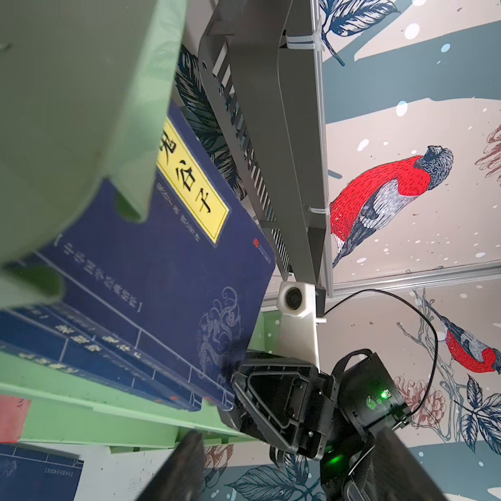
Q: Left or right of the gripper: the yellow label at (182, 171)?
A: Going by the photo, left.
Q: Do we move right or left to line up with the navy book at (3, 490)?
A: Pretty sure it's left.
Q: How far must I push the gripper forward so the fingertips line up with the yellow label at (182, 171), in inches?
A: It's 4.9 inches.
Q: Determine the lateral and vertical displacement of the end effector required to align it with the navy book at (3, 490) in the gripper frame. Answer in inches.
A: Move the gripper 12.5 inches left and 10.9 inches down.
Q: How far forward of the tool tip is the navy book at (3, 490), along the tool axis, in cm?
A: That'd be 13.7 centimeters.
